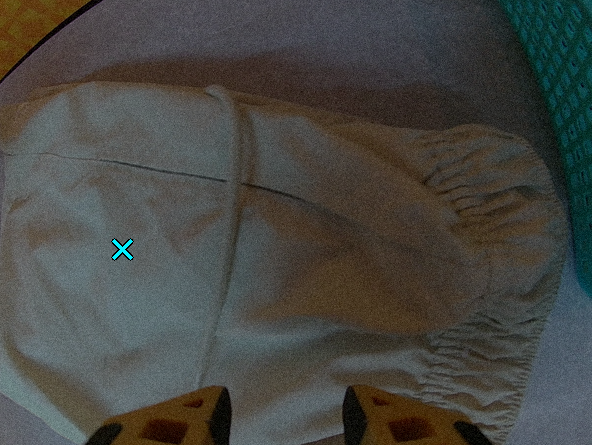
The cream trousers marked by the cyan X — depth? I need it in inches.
~7 inches
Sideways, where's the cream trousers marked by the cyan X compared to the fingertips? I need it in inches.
left 3 inches
